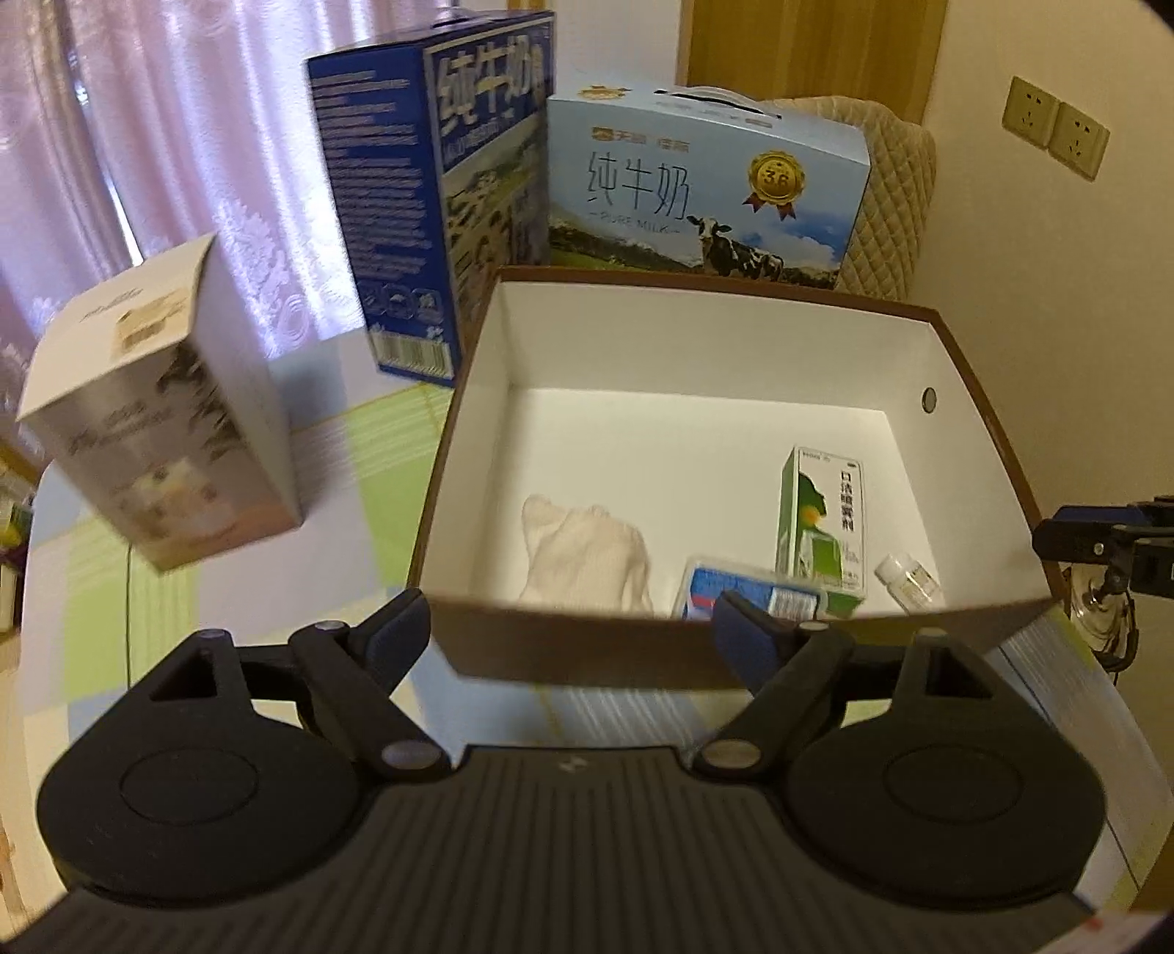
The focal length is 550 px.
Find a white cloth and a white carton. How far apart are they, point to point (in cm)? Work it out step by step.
White cloth: at (588, 561), depth ≈ 29.5 cm
White carton: at (152, 398), depth ≈ 23.0 cm
Difference in the image plane ≈ 25.1 cm
Depth difference = 29.5 - 23.0 = 6.5 cm
Distance = √(difference in the image plane² + depth difference²) = √(25.1² + 6.5²) = 25.9 cm
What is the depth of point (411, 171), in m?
0.296
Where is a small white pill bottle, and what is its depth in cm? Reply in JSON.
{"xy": [907, 581], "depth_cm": 33.2}
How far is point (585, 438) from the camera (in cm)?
41.3
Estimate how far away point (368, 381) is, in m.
0.452
